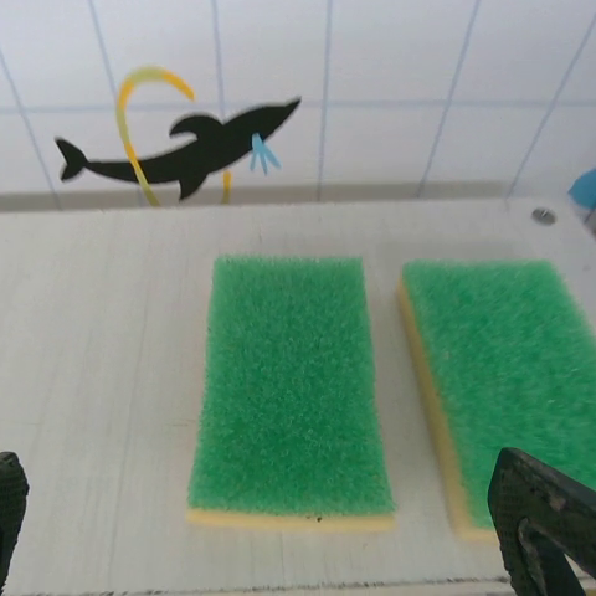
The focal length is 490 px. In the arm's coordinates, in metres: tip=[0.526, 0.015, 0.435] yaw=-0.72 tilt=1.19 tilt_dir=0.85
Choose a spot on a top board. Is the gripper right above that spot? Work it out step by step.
Top board: pixel (32, 373)
Going straight down, the gripper lands at: (257, 575)
Offset right in the picture ~ -0.094 m
Offset up in the picture ~ 0.076 m
Picture right, in the arm's axes = (cos(yaw), sin(yaw)) = (cos(-0.72), sin(-0.72)) = (0.752, -0.659)
Picture up, in the arm's axes = (-sin(yaw), cos(yaw)) = (0.659, 0.752)
Move = offset right * picture right + offset up * picture up = -0.094 * (0.752, -0.659) + 0.076 * (0.659, 0.752) = (-0.021, 0.119) m
New position = tip + move = (0.526, 0.015) + (-0.021, 0.119) = (0.505, 0.134) m
Distance to move = sqrt((-0.021)**2 + 0.119**2) = 0.121 m
Lined up (within 0.02 m)? 0.121 >= 0.02, so no
